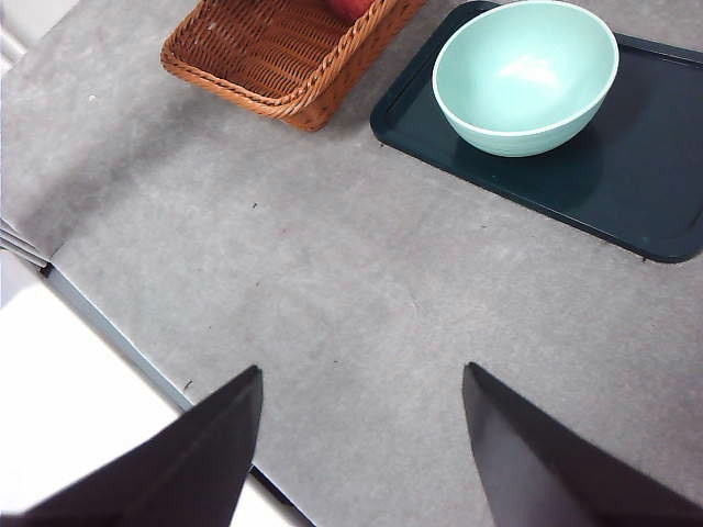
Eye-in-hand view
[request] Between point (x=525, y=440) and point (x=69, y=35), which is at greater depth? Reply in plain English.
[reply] Out of point (x=525, y=440) and point (x=69, y=35), the one further from the camera is point (x=69, y=35).
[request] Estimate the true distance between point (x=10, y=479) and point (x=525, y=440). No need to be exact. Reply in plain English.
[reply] Measured in 3D, the distance from point (x=10, y=479) to point (x=525, y=440) is 45 cm.
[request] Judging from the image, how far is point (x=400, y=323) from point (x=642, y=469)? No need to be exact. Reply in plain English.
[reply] distance from point (x=400, y=323) to point (x=642, y=469) is roughly 16 cm
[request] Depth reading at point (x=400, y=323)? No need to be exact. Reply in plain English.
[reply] In camera coordinates, point (x=400, y=323) has a depth of 34 cm.
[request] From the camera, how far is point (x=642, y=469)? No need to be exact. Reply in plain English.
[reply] From where the picture was taken, point (x=642, y=469) is about 27 cm away.
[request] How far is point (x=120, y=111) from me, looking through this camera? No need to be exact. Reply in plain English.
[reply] The photo places point (x=120, y=111) at a depth of 55 cm.
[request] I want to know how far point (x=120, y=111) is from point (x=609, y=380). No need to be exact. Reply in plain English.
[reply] In the real scene, point (x=120, y=111) and point (x=609, y=380) are separated by 54 cm, point to point.
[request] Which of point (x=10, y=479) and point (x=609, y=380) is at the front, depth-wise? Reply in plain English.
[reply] In the depth comparison of point (x=10, y=479) and point (x=609, y=380), the closer one is point (x=609, y=380).
